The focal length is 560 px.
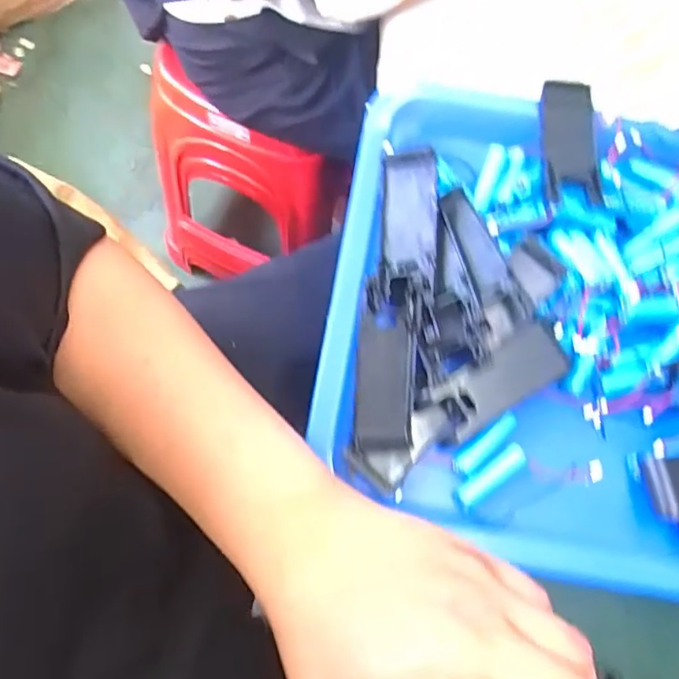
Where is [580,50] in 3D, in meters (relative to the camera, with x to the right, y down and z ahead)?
(0.278, -0.332, 0.643)

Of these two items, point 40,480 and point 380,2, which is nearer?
point 40,480

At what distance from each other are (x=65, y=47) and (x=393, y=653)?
1.583 meters

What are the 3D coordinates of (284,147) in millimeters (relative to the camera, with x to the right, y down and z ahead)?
(-73, -255, 742)

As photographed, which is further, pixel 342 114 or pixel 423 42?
pixel 342 114

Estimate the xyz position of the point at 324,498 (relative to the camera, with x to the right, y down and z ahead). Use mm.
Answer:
(-7, 76, 269)

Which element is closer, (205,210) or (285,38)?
(285,38)

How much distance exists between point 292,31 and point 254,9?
44 millimetres

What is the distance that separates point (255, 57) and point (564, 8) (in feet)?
1.082

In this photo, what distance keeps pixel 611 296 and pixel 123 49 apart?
1.375 metres

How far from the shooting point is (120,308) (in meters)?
0.330

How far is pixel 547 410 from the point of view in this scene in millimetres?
359

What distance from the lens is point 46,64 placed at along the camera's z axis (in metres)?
1.353

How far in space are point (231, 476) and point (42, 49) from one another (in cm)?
149.6

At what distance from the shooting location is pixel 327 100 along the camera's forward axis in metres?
0.630

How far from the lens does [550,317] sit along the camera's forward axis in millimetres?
374

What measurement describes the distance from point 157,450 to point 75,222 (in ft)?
0.530

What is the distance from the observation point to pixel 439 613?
8.61 inches

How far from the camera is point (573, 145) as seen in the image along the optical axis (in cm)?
40.9

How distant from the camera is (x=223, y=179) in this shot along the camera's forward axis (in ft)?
2.754

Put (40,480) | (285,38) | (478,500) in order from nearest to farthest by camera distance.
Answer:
(40,480) → (478,500) → (285,38)

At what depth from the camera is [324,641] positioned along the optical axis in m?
0.223

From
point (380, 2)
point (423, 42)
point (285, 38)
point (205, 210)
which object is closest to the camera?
point (380, 2)
